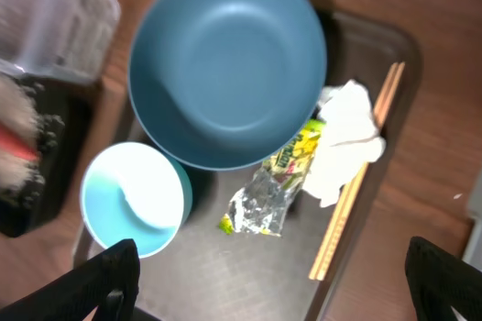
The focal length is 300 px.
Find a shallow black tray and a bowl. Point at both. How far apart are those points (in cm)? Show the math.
Shallow black tray: pixel (221, 276), depth ≈ 34.0 cm
Bowl: pixel (227, 62), depth ≈ 33.4 cm
Gap in the image plane ≈ 24.3 cm
Depth gap = 34.0 - 33.4 = 0.6 cm
Straight-line distance = √(gap in the image plane² + depth gap²) = √(24.3² + 0.6²) = 24.3 cm
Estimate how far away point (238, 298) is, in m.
0.34
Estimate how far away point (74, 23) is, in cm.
31.0
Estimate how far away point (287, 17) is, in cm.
30.5
